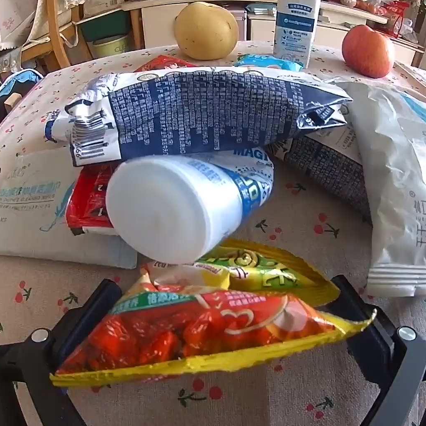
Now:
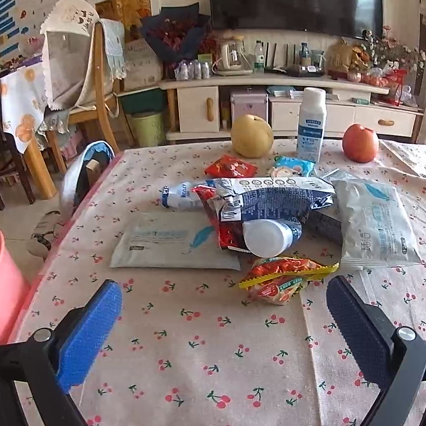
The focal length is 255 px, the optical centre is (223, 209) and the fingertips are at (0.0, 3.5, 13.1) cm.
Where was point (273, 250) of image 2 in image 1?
[178, 245]
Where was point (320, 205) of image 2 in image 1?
[319, 124]
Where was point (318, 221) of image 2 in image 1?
[311, 157]
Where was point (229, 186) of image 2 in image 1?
[104, 85]
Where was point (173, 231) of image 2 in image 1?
[41, 184]
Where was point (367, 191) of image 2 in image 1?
[409, 109]
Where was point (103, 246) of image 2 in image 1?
out of view
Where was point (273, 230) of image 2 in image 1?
[176, 192]
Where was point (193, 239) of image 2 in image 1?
[62, 199]
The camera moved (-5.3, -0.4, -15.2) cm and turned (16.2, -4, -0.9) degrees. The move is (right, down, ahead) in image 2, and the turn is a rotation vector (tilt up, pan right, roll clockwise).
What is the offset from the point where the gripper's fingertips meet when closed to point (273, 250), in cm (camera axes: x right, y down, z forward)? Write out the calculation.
Same point in image 1: (178, 245)
Lens distortion: small
With the camera's turn undone = (178, 245) rotated by (-16.2, 4, 0.9) degrees = (192, 322)
Disparity in x = 192 - 273 = -81 px
Pixels from centre = 192 - 223 = -31 px
Depth = (focal length * move right - pixels from centre * move ahead) / disparity = (255 * (-5.3) - (-31) * (-15.2)) / (-81) = (-1351.5 - 471.2) / (-81) = -1822.7 / (-81) = 22.5 cm
Right of the camera = (x - centre x) * depth / focal length = (273 - 223) * 22.5 / 255 = 4.4 cm
Down from the camera = (y - centre y) * depth / focal length = (250 - 209) * 22.5 / 255 = 3.6 cm
From the fingertips = (right, down, depth) - fingertips = (4.4, 3.6, 22.5) - (0.0, 3.5, 13.1) = (4.4, 0.1, 9.4) cm
Would closing now pinch that exact spot? no
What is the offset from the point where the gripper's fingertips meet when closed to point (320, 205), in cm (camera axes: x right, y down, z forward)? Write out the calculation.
Same point in image 1: (319, 124)
Lens distortion: too large to triangulate
Depth ~ 25.9 cm
Right of the camera ~ 10.4 cm
Down from the camera ~ -0.4 cm
From the fingertips = (right, down, depth) - fingertips = (10.4, -0.4, 25.9) - (0.0, 3.5, 13.1) = (10.4, -3.9, 12.8) cm
Would closing now pinch that exact spot? no
